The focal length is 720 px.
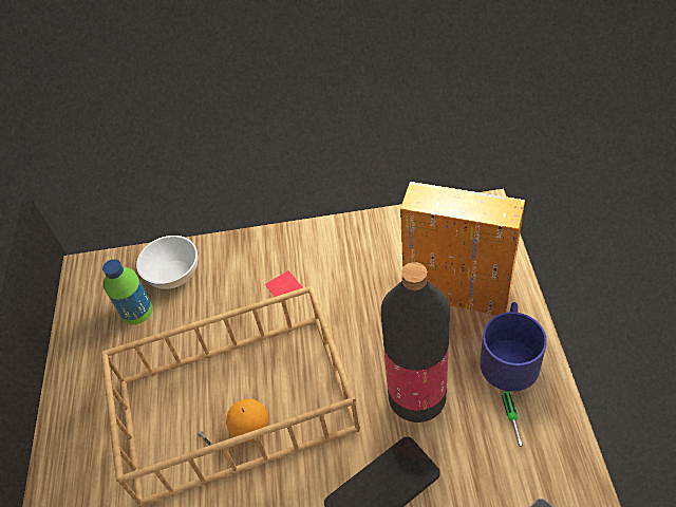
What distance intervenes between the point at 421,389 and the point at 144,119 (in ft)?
6.199

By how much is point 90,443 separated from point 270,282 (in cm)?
38.7

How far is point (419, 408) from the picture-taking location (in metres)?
1.025

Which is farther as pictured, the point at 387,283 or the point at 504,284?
the point at 387,283

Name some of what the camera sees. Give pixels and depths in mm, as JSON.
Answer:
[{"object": "bowl", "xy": [168, 262], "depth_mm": 1297}, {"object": "phone", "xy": [388, 479], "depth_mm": 1004}, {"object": "bottle", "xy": [126, 293], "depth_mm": 1158}]

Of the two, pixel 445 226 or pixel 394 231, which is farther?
pixel 394 231

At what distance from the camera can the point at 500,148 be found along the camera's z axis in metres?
2.291

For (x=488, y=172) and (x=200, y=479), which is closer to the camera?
(x=200, y=479)

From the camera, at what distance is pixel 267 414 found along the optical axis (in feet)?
3.484

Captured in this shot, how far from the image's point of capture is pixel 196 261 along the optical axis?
4.087 ft

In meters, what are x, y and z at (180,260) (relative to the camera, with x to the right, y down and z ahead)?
(-0.286, 0.012, 1.297)

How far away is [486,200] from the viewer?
1.029 meters

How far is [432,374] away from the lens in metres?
0.958

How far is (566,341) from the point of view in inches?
72.03

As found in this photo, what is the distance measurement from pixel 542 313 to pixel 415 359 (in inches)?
13.20

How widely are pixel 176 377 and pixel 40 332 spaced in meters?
0.248

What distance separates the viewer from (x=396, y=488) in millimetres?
994

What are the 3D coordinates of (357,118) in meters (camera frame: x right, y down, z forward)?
(0.067, -0.461, 2.448)
